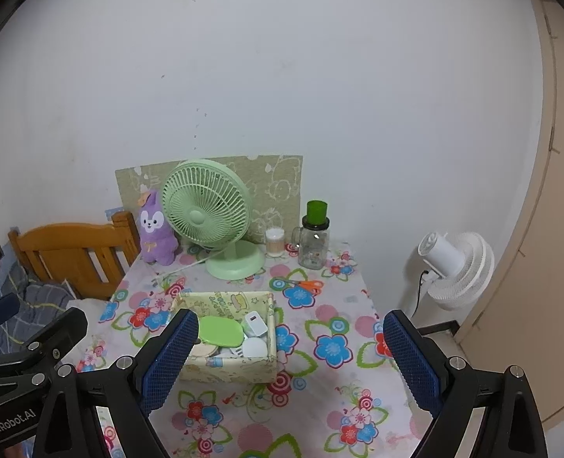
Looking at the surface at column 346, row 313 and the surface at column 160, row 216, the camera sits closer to the surface at column 346, row 313.
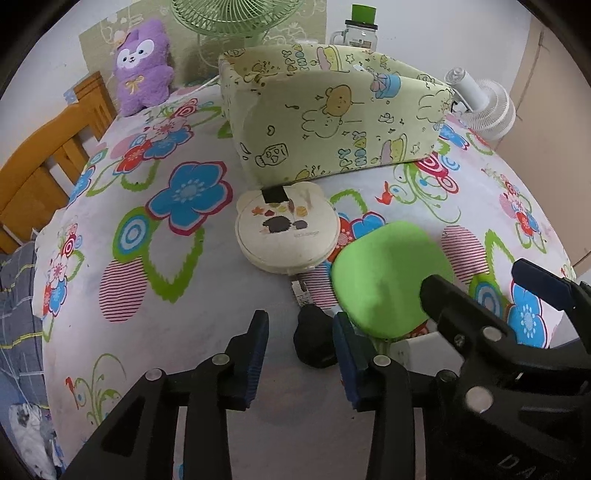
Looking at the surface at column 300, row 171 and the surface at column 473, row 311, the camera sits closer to the surface at column 473, row 311.
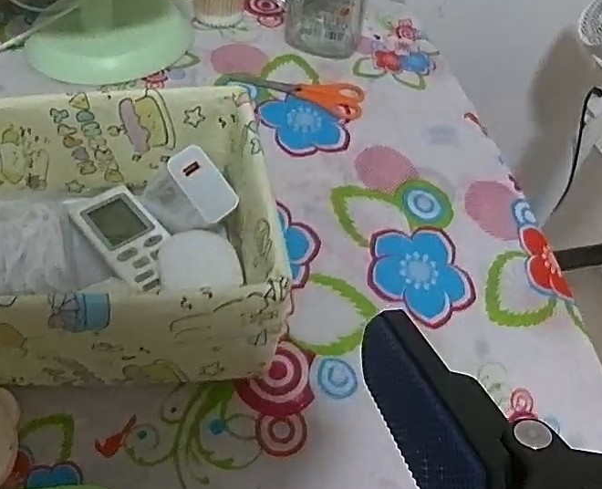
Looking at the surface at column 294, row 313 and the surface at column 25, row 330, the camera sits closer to the surface at column 25, row 330.
